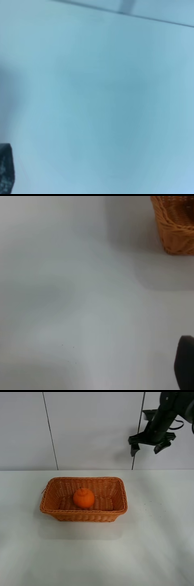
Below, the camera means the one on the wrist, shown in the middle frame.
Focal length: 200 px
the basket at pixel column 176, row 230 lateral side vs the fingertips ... right
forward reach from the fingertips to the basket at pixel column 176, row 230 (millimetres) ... 275
